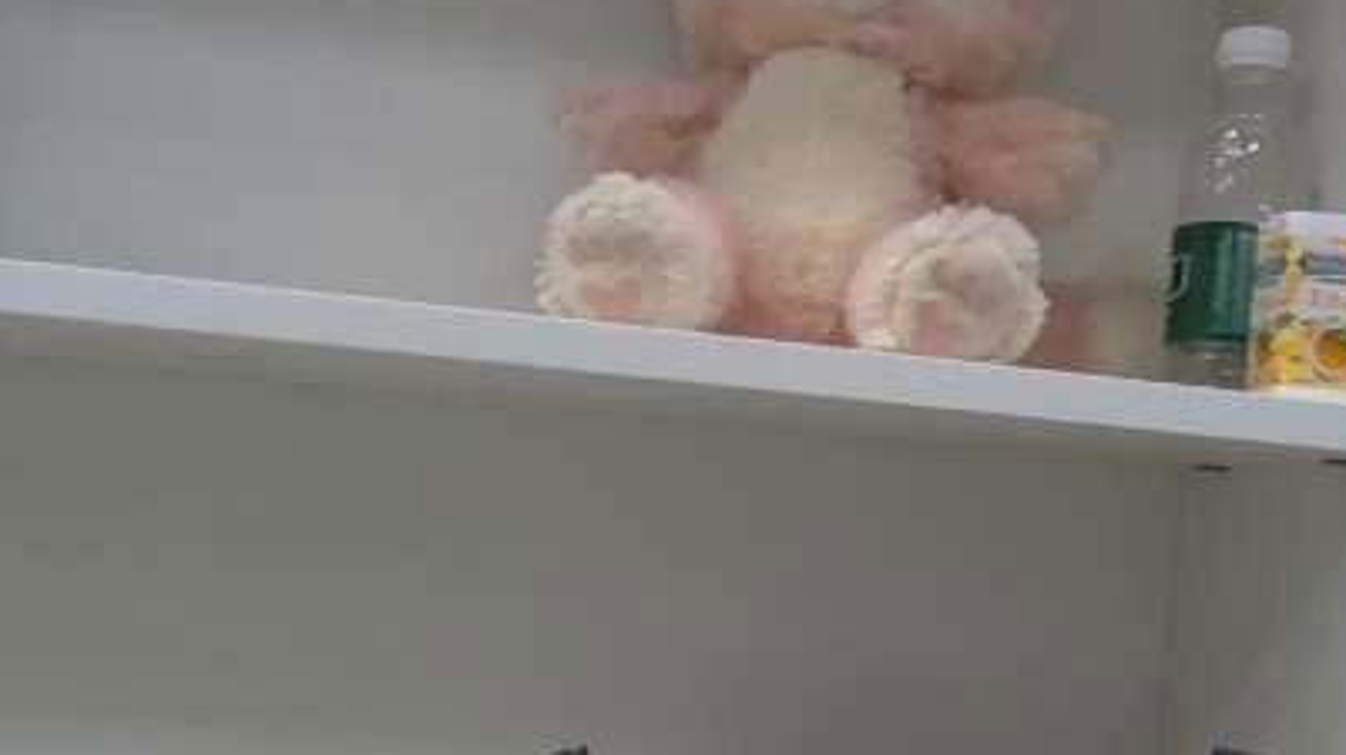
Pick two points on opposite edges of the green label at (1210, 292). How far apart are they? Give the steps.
True size ≈ 5.3 cm
Edge pixels: (1210, 223), (1210, 340)
Size in the image = 340 − 223 = 117 px
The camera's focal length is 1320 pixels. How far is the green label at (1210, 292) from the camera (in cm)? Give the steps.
Depth = focal length × true size / size in the image = 1320 × 5.3 / 117 = 59.8 cm
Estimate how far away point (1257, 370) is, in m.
0.549
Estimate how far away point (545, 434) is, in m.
0.691
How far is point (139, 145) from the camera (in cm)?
66.9
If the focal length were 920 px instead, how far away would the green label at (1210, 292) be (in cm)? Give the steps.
Depth = focal length × true size / size in the image = 920 × 5.3 / 117 = 41.7 cm
